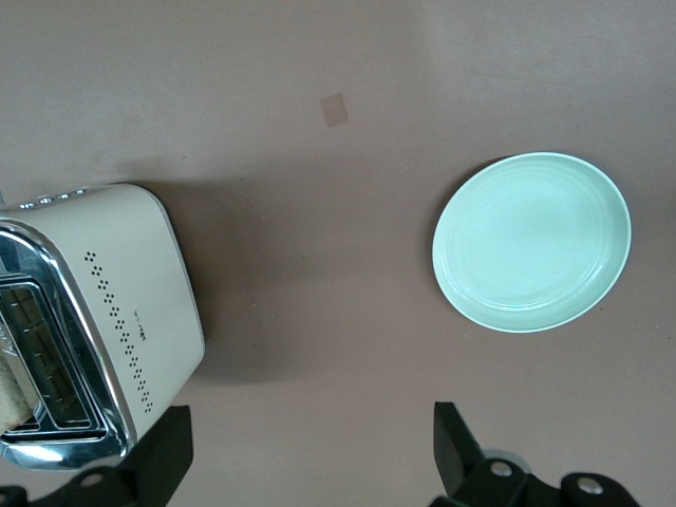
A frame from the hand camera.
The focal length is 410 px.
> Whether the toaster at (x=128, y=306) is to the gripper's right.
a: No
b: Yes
a: No
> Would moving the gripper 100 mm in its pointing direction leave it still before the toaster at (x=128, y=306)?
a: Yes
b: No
a: Yes
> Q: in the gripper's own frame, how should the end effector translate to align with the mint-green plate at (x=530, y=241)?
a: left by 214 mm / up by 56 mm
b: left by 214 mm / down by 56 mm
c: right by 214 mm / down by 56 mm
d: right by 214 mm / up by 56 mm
d: right by 214 mm / up by 56 mm
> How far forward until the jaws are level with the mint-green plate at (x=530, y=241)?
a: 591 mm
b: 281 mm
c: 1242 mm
b: 281 mm
